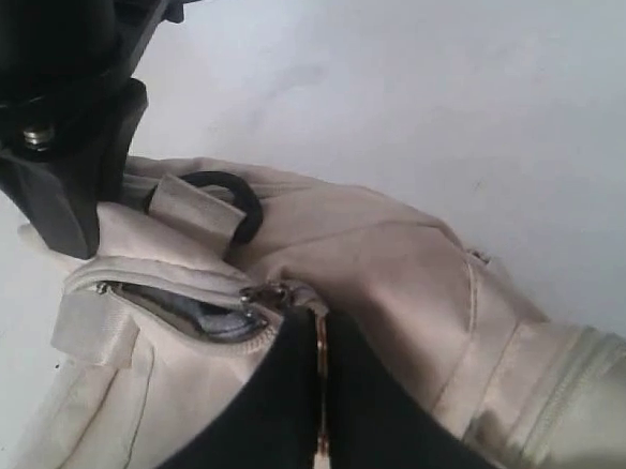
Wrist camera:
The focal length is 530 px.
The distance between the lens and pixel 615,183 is 33.8 cm.
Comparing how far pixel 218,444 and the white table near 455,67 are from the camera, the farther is the white table near 455,67.
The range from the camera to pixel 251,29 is 60.0 cm.
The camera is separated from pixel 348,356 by 9.4 cm.
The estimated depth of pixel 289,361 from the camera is 9.2 cm.
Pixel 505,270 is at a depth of 34.5 cm.
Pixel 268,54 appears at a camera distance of 56.4 cm.
